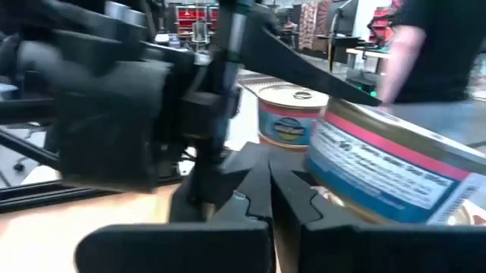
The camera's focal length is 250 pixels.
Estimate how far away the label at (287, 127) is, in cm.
25.8
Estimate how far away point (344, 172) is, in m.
0.124
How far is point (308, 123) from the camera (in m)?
0.237
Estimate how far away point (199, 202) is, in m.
0.159
